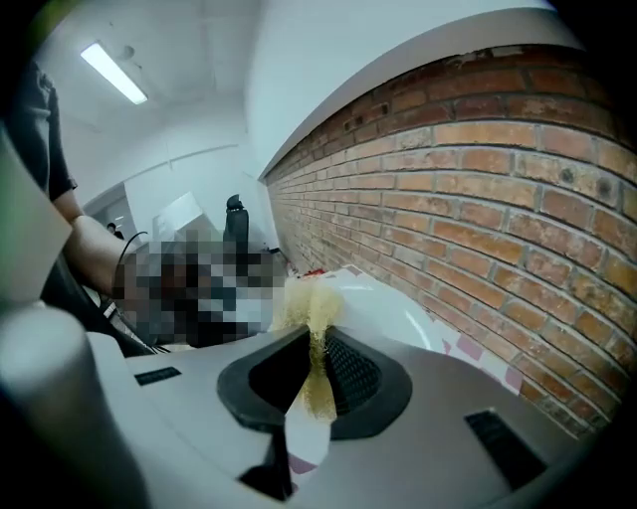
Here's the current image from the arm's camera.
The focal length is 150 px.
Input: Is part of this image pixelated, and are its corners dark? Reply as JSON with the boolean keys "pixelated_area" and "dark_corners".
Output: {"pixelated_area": true, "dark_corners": true}
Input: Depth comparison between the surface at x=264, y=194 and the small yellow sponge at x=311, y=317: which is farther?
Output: the surface at x=264, y=194
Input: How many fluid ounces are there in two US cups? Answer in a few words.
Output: 16 fluid ounces
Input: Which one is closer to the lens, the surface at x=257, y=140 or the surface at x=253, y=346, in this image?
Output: the surface at x=253, y=346
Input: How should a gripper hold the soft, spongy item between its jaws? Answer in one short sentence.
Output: Grip it gently but firmly, since it squashes easily and could slip out.
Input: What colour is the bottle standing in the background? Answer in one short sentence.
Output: The bottle is black.
